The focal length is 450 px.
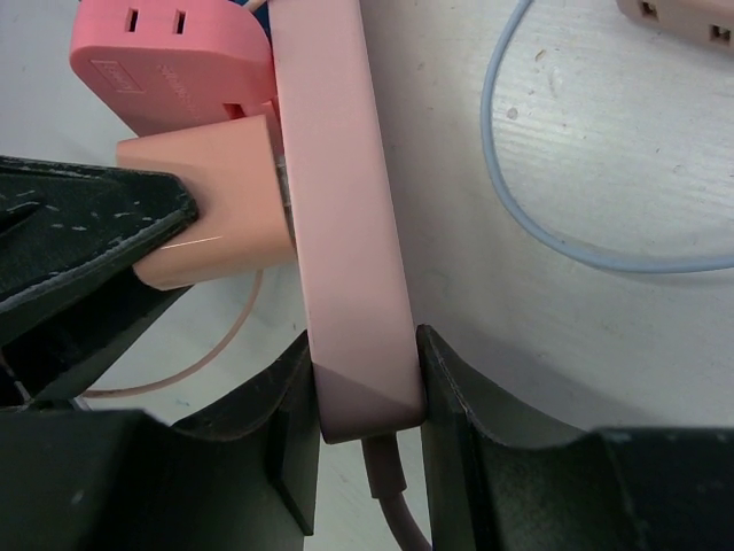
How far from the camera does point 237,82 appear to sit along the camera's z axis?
124mm

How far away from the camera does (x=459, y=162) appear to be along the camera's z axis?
15.9cm

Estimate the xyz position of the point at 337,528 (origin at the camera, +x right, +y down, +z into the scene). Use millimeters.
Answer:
(-18, 113, 207)

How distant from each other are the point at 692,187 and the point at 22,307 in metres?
0.168

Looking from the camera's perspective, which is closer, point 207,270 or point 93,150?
point 207,270

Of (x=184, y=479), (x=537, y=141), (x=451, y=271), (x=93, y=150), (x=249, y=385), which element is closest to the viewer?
(x=184, y=479)

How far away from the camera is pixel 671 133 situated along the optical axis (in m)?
0.122

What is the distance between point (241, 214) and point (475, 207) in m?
0.080

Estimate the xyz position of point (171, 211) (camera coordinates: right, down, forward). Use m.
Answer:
(-0.050, -0.017, 0.110)

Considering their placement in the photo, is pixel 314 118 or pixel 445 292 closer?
pixel 314 118

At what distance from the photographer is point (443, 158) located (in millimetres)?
163

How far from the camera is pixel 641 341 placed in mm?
130

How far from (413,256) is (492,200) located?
37 millimetres

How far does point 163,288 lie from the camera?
0.128 m

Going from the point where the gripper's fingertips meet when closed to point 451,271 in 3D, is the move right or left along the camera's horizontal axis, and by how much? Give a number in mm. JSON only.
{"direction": "right", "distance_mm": 29}

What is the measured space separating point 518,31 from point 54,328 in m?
0.174

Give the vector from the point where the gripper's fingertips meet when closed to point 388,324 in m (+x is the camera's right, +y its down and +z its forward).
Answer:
(0.004, -0.008, -0.036)

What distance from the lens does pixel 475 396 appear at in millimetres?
88

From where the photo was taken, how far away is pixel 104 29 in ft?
0.364

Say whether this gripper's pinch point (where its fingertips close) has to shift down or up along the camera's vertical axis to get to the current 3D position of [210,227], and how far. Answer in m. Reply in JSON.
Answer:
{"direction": "up", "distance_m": 0.032}

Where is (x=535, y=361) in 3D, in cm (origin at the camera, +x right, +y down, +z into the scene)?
(5.2, 2.6, 14.8)

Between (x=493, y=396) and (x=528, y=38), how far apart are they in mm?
117

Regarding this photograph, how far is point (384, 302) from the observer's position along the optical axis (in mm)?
113

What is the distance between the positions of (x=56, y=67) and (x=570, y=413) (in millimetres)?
437

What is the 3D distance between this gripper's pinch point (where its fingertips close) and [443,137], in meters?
0.076

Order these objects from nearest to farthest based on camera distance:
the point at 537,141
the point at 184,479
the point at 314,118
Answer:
the point at 184,479 → the point at 314,118 → the point at 537,141
